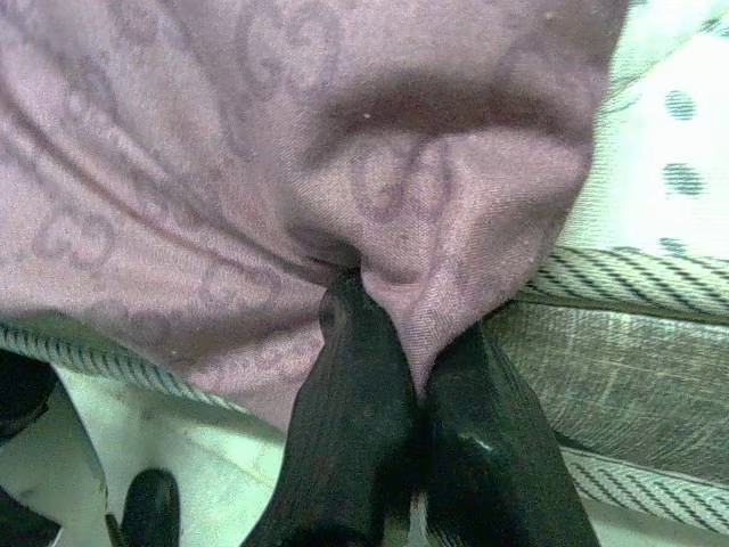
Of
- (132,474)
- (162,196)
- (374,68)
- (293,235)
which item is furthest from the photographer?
(132,474)

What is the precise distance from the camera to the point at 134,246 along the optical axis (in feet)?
0.35

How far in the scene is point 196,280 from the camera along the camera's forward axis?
0.10 metres

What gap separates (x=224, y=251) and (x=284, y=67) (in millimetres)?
47

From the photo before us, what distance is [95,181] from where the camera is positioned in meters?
0.11

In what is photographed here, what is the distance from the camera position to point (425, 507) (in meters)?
0.07

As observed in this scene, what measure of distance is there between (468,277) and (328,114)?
0.098ft

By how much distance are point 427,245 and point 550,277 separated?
1.42 inches

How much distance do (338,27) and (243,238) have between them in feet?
0.16

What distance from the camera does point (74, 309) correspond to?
0.359 feet

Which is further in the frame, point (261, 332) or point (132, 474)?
point (132, 474)

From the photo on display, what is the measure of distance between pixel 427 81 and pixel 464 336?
0.115 ft

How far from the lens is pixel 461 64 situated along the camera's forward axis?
6.1 cm

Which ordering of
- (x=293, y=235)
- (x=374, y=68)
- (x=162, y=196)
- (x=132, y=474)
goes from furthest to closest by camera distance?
(x=132, y=474) → (x=162, y=196) → (x=293, y=235) → (x=374, y=68)

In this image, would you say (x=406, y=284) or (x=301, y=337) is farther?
(x=301, y=337)

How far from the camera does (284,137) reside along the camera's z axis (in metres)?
0.07

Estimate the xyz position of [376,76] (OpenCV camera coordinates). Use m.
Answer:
(0.002, -0.026, 0.063)

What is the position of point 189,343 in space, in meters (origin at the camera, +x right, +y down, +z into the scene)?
(-0.039, 0.017, 0.103)

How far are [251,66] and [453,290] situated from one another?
1.81 inches

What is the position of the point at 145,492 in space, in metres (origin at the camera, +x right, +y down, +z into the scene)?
(-0.264, 0.269, 0.559)

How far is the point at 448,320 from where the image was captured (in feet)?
0.21

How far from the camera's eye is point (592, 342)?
0.09 meters
